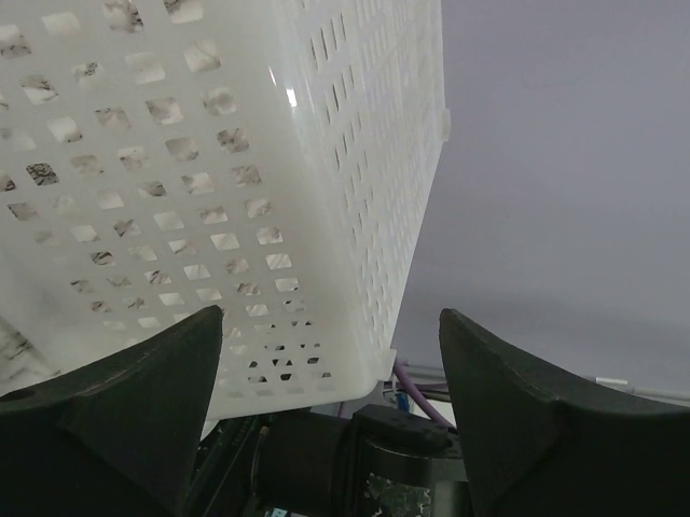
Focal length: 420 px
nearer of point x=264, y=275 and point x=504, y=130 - point x=264, y=275
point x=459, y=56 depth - 37.9 cm
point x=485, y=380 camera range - 9.7 cm
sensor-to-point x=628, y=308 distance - 48.0 cm
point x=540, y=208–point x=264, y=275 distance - 37.9 cm
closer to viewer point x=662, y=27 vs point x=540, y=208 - point x=662, y=27
